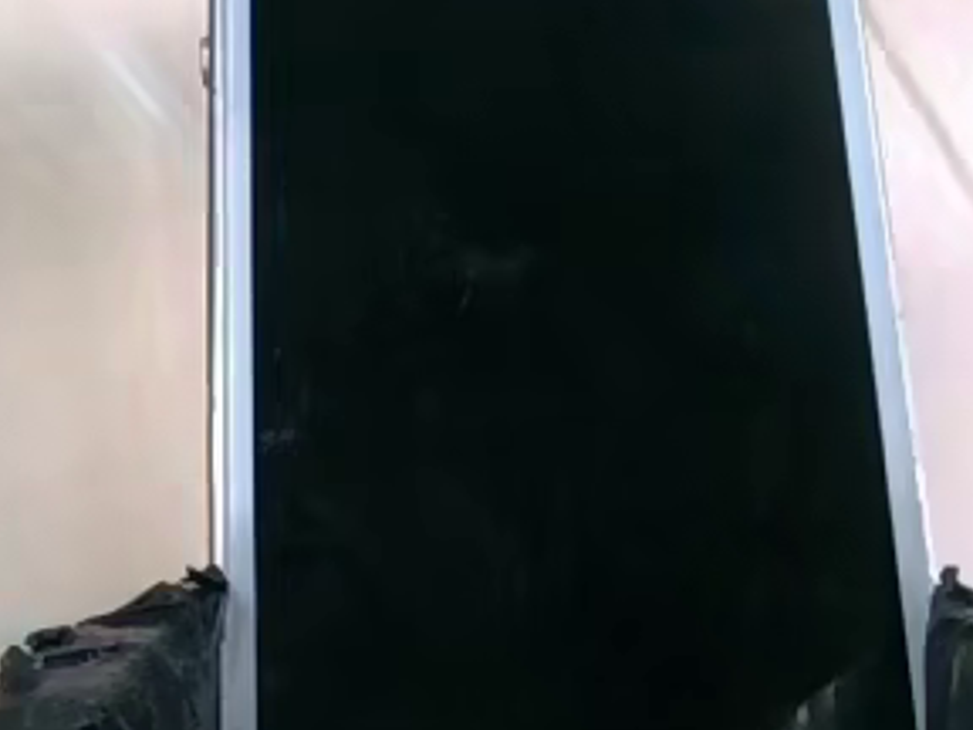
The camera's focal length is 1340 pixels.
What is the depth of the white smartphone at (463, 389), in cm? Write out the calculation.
True span ≈ 5.5 cm
Edge pixels: (213, 393), (902, 384)
Apparent span = √((902 − 213)² + (393 − 384)²) = 689 px
Distance = focal length × true span ÷ apparent span = 1340 × 5.5 ÷ 689 = 10.7 cm
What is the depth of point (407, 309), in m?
0.106
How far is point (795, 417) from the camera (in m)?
0.106
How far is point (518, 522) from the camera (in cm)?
10.2
